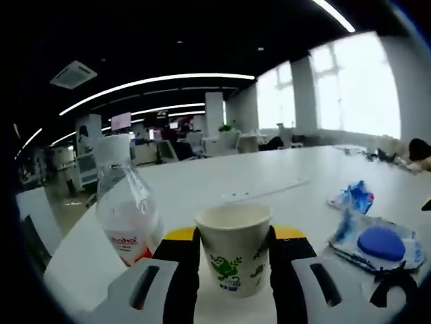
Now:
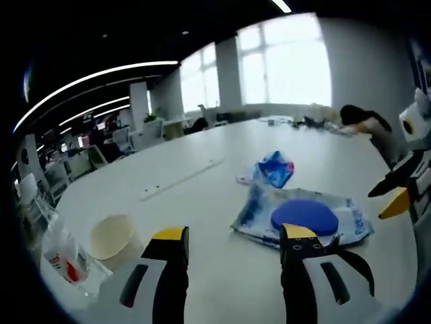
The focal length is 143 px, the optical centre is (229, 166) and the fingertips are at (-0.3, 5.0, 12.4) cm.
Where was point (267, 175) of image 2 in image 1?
[353, 201]
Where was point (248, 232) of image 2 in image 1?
[340, 249]
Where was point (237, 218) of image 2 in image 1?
[334, 236]
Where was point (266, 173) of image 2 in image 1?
[353, 200]
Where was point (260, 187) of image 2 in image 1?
[350, 212]
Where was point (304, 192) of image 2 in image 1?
[383, 221]
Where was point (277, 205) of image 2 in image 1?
[363, 229]
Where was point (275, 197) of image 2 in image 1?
[361, 222]
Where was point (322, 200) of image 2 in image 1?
[395, 230]
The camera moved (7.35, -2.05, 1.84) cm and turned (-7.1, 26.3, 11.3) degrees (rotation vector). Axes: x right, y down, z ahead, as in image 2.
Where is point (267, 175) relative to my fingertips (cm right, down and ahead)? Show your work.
Match in image 1: (353, 201)
Lens distortion: too large to triangulate
Estimated depth ≈ 31.6 cm
Right of the camera = (x - centre x) × depth / focal length = (267 - 229) × 31.6 / 143 = 8.4 cm
Down from the camera = (y - centre y) × depth / focal length = (175 - 166) × 31.6 / 143 = 2.0 cm
From the fingertips = (right, down, depth) - fingertips = (8.4, 2.0, 31.6) - (-0.3, 5.0, 12.4) = (8.7, -3.0, 19.2) cm
Is that point where the fingertips would close? no
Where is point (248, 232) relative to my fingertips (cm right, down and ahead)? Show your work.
Match in image 1: (340, 249)
Lens distortion: too large to triangulate
Estimated depth ≈ 18.2 cm
Right of the camera ≈ 2.6 cm
Down from the camera ≈ 9.2 cm
From the fingertips = (right, down, depth) - fingertips = (2.6, 9.2, 18.2) - (-0.3, 5.0, 12.4) = (2.9, 4.2, 5.8) cm
Is that point where the fingertips would close? no
